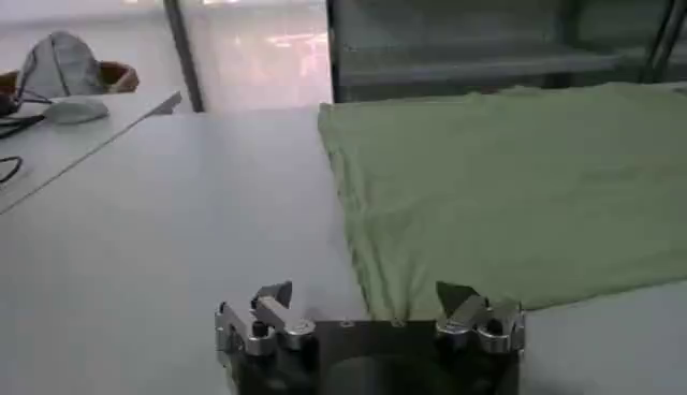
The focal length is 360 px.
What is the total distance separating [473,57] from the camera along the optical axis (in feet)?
3.991

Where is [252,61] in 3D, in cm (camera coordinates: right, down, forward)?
(-42.8, -65.4, 164.5)

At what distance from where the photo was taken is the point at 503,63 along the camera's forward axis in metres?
1.127

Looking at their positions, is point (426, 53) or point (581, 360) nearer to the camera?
point (581, 360)

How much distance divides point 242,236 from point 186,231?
0.055 metres

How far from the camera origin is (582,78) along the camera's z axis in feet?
4.398

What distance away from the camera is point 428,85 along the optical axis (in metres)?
1.468

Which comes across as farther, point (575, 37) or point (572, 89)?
point (575, 37)

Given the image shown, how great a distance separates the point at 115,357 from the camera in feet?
0.685

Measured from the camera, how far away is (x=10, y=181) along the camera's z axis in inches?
16.97

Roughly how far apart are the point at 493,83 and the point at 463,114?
3.589 ft

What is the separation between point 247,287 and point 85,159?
1.255ft

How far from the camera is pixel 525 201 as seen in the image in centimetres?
32.7

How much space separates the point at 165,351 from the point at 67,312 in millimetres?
90

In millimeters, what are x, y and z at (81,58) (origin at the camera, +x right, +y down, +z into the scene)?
(-983, -535, 1308)

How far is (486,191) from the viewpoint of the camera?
346 mm

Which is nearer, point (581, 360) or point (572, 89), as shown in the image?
point (581, 360)

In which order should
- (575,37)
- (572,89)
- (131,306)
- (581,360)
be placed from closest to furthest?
(581,360) → (131,306) → (572,89) → (575,37)

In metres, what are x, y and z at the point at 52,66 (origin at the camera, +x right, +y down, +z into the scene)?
(-1.070, -0.498, 1.285)

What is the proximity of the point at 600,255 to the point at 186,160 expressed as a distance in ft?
1.474

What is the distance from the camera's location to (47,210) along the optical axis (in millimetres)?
364

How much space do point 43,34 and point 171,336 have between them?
203.9cm

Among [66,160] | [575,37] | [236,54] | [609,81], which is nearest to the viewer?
[66,160]
